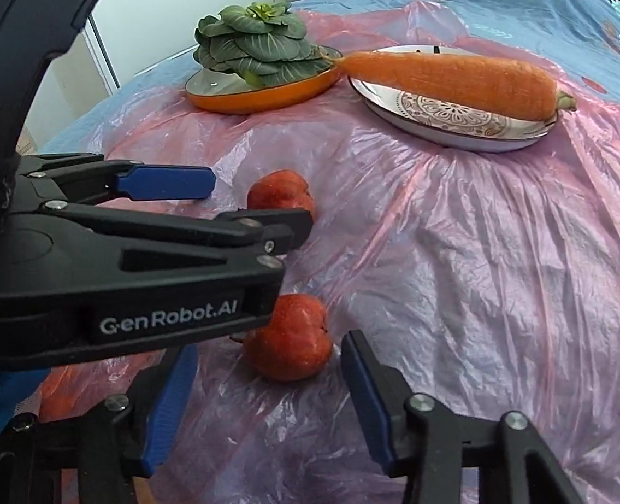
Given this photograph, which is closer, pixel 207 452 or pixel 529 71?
pixel 207 452

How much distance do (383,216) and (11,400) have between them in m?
0.17

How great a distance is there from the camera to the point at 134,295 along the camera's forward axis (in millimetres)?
59

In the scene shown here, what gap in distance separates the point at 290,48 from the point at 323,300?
0.26 meters

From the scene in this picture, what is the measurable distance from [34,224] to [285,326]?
8.6 centimetres

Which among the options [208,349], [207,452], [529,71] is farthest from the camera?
[529,71]

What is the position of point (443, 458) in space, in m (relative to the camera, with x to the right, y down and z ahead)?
(0.031, 0.044, 0.059)

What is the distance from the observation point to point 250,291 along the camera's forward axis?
0.08 m

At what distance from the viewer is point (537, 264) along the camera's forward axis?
0.443 feet

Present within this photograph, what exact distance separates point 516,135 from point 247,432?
0.27 meters

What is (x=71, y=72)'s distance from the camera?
767 mm

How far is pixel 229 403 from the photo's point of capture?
4.68 inches

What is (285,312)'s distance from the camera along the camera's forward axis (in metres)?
0.12

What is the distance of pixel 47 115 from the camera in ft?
3.17

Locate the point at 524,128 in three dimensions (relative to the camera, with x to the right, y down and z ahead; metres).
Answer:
(0.173, -0.095, 0.213)

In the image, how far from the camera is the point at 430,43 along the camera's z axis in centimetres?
33.0

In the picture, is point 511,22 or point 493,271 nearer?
point 493,271

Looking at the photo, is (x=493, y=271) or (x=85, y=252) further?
(x=493, y=271)

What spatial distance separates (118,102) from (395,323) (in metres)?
0.45

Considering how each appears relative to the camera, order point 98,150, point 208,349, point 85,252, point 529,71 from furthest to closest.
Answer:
point 98,150 → point 529,71 → point 208,349 → point 85,252

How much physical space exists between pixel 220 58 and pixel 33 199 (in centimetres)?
26.6

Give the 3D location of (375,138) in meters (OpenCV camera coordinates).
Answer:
(0.046, -0.076, 0.216)

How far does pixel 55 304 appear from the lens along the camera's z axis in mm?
47
